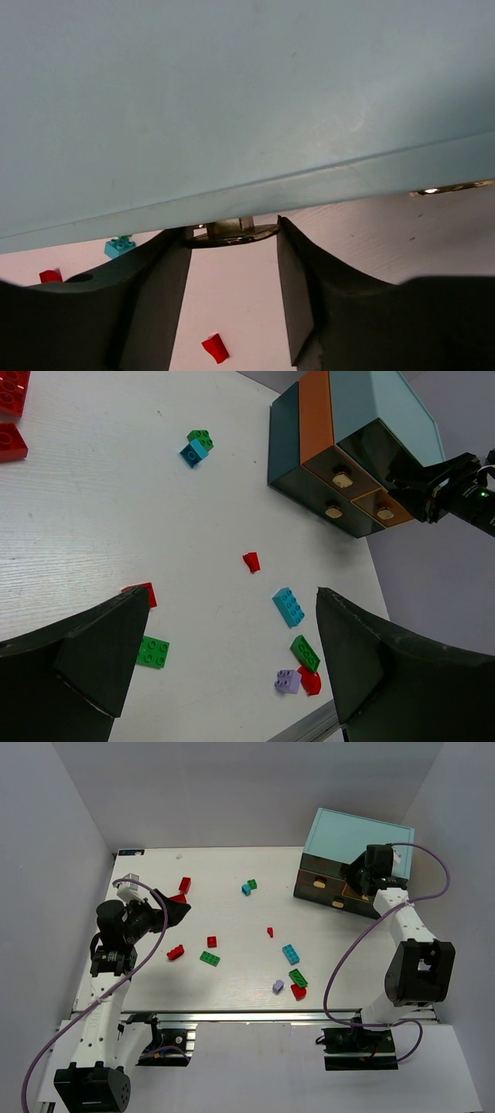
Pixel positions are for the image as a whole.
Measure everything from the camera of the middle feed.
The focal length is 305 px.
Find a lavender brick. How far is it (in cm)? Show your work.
Position in the image: (287, 681)
Edges: (274, 682), (300, 682)
Apparent size = 300 − 274 = 26 px
True size ≈ 4.1 cm
Depth = focal length × true size ÷ apparent size = 305 × 4.1 ÷ 26 = 48.1 cm
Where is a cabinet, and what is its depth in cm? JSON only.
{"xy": [386, 409], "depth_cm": 49.4}
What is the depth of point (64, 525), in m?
0.348
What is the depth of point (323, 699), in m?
0.553
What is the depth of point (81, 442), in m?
0.387
